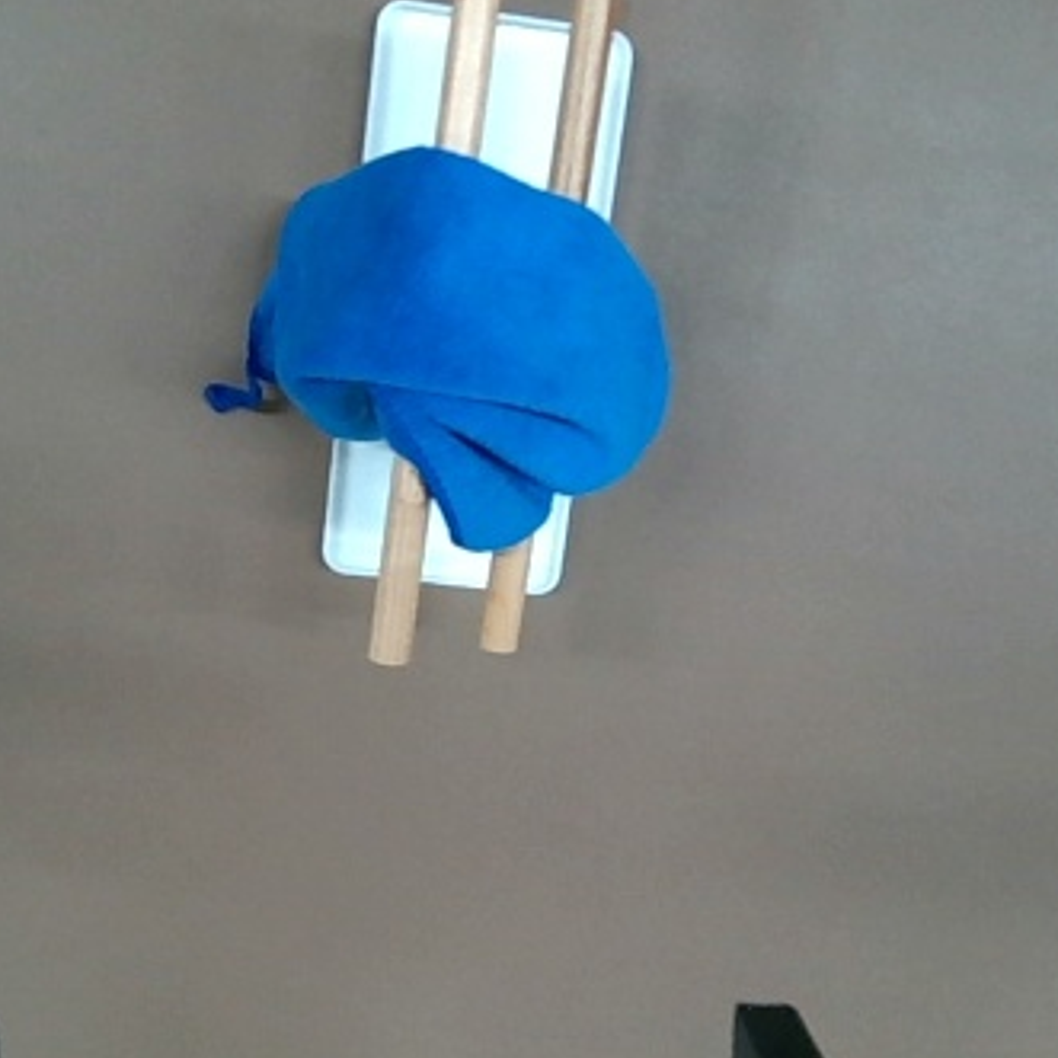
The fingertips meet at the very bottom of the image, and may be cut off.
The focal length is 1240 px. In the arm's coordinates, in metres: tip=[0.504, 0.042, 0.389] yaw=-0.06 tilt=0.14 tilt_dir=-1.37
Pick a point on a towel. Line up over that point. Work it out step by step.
Towel: pixel (452, 311)
Where the gripper would land: (392, 573)
Offset right in the image ~ 0.022 m
Offset up in the image ~ 0.088 m
Image right, in the arm's axes = (cos(yaw), sin(yaw)) = (cos(-0.06), sin(-0.06)) = (0.998, -0.060)
Image up, in the arm's axes = (-sin(yaw), cos(yaw)) = (0.060, 0.998)
Move = offset right * image right + offset up * image up = 0.022 * (0.998, -0.060) + 0.088 * (0.060, 0.998) = (0.027, 0.087) m
New position = tip + move = (0.504, 0.042) + (0.027, 0.087) = (0.531, 0.129) m
Length of the move = sqrt(0.027**2 + 0.087**2) = 0.091 m
Lined up before moving (within 0.02 m)? 0.091 >= 0.02, so no
